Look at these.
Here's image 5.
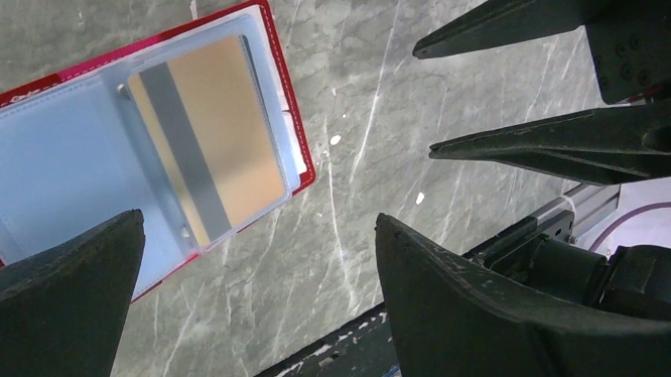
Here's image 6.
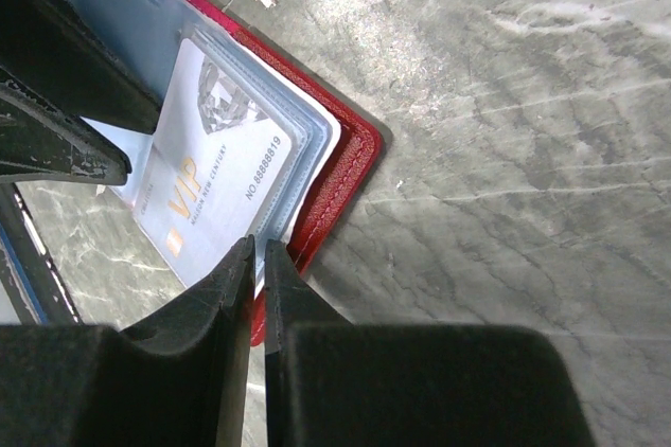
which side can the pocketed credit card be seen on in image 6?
left
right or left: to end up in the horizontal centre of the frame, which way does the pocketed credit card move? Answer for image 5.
right
